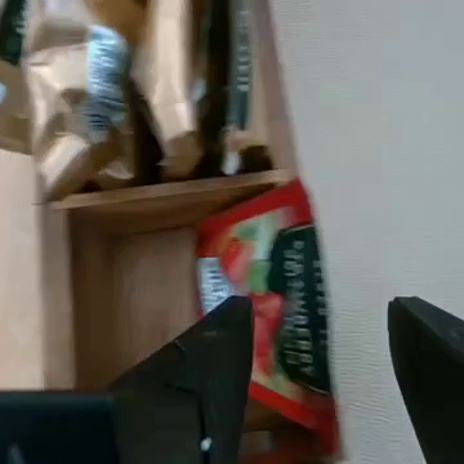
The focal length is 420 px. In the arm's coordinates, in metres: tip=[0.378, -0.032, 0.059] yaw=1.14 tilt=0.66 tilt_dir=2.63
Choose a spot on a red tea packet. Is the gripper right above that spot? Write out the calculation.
Red tea packet: at (268, 303)
Where the gripper would land: (321, 304)
Error right in the image ≈ -0.013 m
Error up in the image ≈ 0.000 m
Image right, in the arm's axes = (cos(yaw), sin(yaw)) = (cos(1.14), sin(1.14)) = (0.418, 0.909)
Image up, in the arm's axes = (-sin(yaw), cos(yaw)) = (-0.909, 0.418)
Move = error right × image right + error up × image up = -0.013 × (0.418, 0.909) + 0.000 × (-0.909, 0.418) = (-0.005, -0.012) m
Goal = tip + move = (0.378, -0.032) + (-0.005, -0.012) = (0.373, -0.044) m
Length of the move = √((-0.005)² + (-0.012)²) = 0.013 m
Lined up (within 0.02 m)? 0.013 < 0.02, so yes
